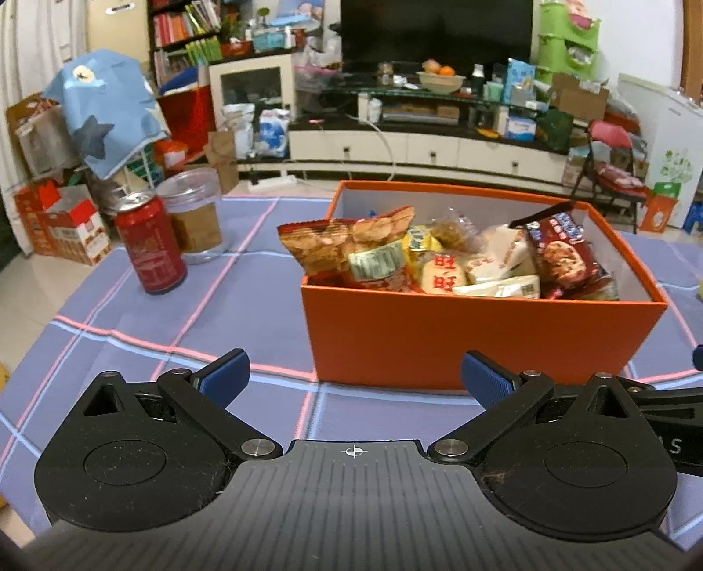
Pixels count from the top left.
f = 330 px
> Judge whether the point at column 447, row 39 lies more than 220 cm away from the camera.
No
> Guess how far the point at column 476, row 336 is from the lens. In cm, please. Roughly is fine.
Around 21 cm
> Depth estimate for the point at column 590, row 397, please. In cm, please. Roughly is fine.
Around 7 cm
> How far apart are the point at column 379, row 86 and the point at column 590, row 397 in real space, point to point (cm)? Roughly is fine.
Around 162 cm
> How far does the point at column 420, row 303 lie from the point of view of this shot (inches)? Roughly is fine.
Around 8 in
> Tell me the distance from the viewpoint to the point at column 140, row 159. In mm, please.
Around 1060 mm
